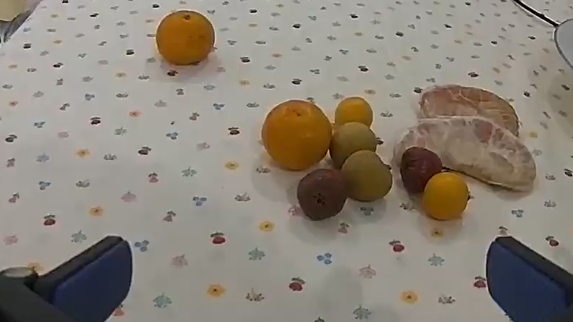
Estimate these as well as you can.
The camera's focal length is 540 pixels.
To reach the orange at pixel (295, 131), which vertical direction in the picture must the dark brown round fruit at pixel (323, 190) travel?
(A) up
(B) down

(A)

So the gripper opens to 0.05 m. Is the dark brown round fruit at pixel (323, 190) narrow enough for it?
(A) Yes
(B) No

(A)

